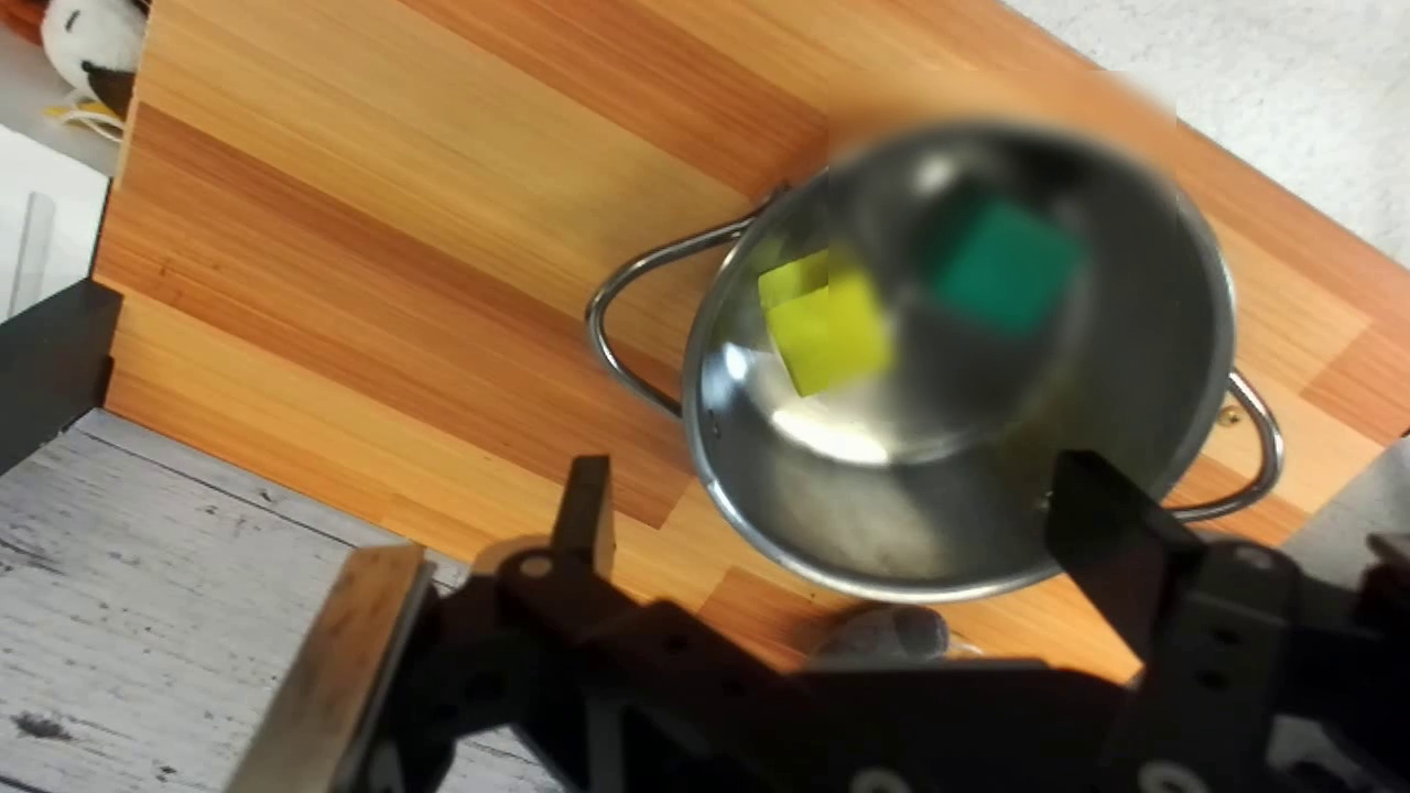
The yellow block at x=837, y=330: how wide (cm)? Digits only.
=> 3.1
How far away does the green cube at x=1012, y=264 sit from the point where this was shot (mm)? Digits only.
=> 226
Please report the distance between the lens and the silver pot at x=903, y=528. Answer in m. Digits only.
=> 0.228
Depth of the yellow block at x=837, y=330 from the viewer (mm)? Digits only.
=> 223
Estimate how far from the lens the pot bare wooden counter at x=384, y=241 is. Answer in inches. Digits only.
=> 9.9
